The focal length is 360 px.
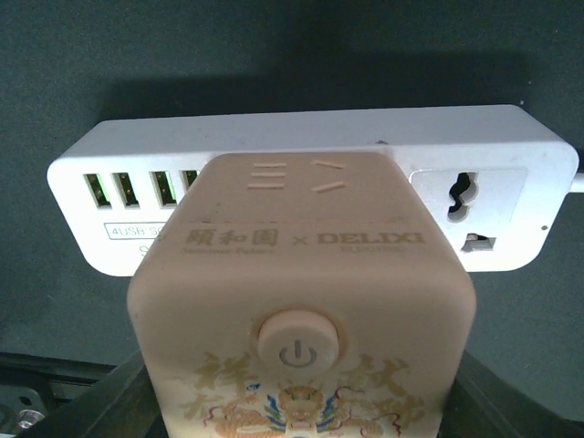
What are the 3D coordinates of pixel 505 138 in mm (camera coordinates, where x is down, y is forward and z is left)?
(-22, 96, -59)

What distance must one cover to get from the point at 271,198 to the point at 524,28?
97 millimetres

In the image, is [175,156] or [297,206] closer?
[297,206]

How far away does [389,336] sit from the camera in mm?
57

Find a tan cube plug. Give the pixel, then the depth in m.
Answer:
(301, 311), 0.055 m

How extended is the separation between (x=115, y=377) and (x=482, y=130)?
109 mm

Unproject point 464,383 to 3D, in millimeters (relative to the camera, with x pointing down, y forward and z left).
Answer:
(30, 65, -32)

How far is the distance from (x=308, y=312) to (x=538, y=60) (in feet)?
0.376

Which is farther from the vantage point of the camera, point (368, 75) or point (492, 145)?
point (368, 75)

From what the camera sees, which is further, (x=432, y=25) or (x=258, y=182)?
(x=432, y=25)

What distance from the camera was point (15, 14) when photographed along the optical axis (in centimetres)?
11.0

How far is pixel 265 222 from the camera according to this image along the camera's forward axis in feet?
0.217

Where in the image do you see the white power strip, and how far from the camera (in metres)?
(474,147), 0.095 metres

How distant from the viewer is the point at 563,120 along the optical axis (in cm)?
12.2

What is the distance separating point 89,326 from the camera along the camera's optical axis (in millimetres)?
197

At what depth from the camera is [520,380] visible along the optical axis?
8.32 inches

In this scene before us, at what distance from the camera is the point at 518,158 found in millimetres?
97

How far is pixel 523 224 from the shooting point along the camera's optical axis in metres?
0.109
